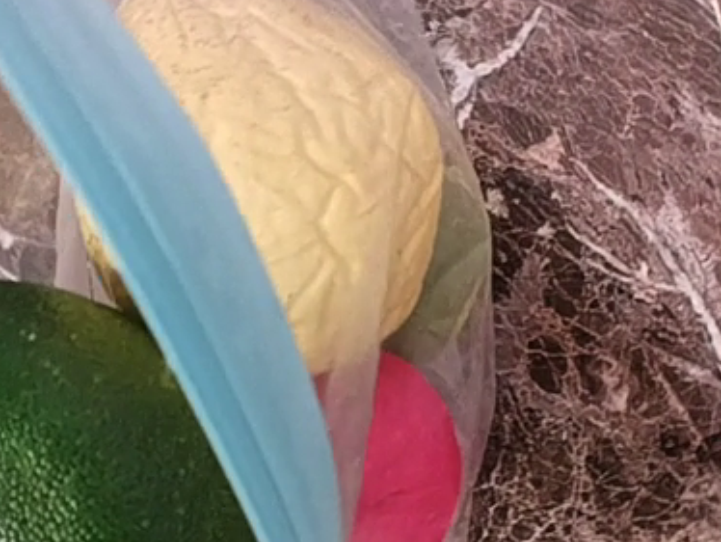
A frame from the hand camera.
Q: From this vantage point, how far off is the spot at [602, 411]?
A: 8.5 inches.
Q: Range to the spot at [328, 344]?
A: 4.4 inches.
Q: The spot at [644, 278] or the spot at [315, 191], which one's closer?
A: The spot at [315, 191].
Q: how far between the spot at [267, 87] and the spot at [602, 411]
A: 6.6 inches.
